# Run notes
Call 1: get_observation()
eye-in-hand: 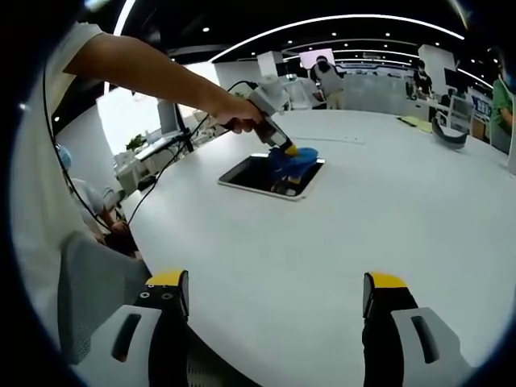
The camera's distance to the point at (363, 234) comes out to 202 millimeters.
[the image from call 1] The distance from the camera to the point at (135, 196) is 541 millimeters.
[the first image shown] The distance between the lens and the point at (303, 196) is 297 millimeters.
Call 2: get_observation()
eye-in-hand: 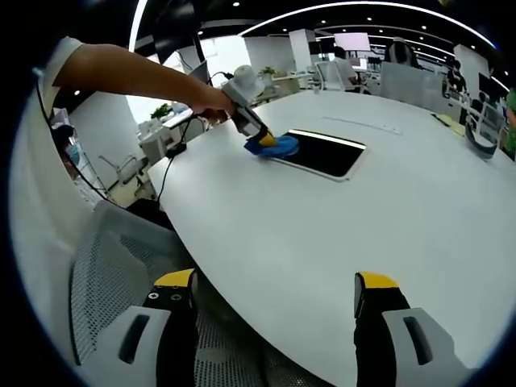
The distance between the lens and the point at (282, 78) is 3428 millimeters.
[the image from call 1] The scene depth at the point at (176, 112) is 722 millimeters.
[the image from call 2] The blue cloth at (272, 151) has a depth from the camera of 373 millimeters.
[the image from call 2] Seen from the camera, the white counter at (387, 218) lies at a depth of 201 millimeters.
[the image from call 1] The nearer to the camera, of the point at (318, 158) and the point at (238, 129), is the point at (238, 129).
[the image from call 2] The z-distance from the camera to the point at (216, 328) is 145 millimeters.
